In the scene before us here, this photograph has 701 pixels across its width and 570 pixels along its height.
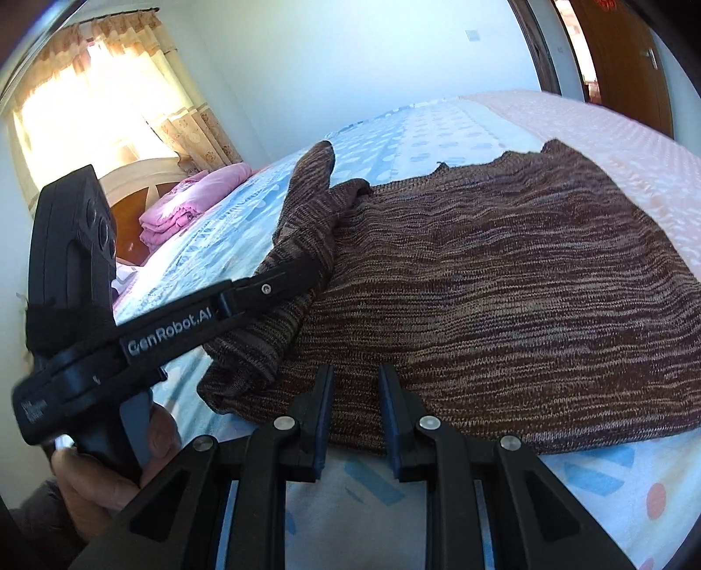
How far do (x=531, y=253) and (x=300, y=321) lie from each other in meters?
0.138

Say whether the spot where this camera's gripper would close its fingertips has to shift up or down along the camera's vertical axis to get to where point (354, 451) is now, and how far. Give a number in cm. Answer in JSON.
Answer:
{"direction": "down", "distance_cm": 2.6}

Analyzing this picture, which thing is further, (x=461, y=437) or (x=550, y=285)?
(x=550, y=285)

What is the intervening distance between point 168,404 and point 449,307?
217mm

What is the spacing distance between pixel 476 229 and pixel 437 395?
0.108 metres

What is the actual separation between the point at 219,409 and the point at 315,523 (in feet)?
0.280

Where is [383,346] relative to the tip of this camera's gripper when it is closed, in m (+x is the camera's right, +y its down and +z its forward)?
(0.013, -0.015, 0.000)

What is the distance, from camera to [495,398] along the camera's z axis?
0.089m

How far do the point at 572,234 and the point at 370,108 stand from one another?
2.198 m

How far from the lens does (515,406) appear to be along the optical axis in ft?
0.270

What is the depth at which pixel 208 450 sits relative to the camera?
6.0 centimetres

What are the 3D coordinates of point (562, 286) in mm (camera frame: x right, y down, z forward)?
(103, -8, 103)

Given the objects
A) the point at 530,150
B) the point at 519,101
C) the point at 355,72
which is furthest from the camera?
the point at 355,72

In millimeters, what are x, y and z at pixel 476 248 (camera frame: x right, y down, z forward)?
(72, -31, 144)

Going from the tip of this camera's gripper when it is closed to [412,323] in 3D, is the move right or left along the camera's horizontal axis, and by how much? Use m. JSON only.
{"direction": "right", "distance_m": 0.028}

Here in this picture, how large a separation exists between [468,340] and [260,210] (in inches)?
19.68

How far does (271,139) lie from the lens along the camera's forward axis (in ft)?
6.752

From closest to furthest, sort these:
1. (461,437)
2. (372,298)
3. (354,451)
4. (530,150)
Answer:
(461,437)
(354,451)
(372,298)
(530,150)

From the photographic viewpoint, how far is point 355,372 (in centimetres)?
12.6

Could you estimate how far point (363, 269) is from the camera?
0.541 ft

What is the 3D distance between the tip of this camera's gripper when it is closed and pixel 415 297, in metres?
0.050

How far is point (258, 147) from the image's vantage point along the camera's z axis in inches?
80.67

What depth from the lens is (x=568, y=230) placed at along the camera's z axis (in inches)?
4.75

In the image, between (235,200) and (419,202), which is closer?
(419,202)

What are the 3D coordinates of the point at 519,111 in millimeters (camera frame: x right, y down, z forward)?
(367, -421, 398)

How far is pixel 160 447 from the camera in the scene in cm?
8.6

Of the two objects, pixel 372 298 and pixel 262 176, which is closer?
pixel 372 298
